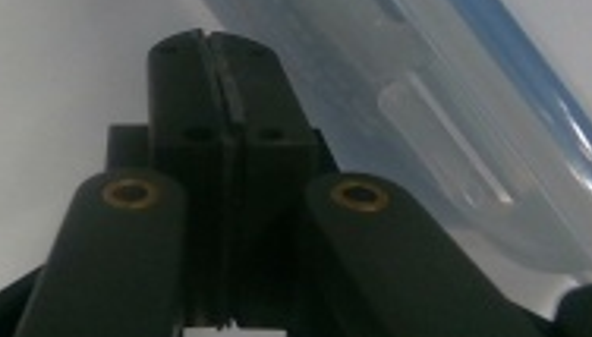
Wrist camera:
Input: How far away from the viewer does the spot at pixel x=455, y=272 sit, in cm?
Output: 7.2 centimeters
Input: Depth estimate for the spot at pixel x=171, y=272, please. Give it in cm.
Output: 6.7 centimeters
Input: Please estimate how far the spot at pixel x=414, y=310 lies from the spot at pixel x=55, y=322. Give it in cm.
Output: 3.2 centimeters
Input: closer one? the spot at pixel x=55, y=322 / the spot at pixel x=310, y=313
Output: The spot at pixel x=55, y=322
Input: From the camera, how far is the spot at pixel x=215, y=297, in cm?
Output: 9.1 centimeters
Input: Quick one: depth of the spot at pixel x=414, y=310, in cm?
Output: 6.6 centimeters
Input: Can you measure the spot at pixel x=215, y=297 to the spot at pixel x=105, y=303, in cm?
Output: 3.1 centimeters
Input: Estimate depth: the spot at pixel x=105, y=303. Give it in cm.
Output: 6.2 centimeters
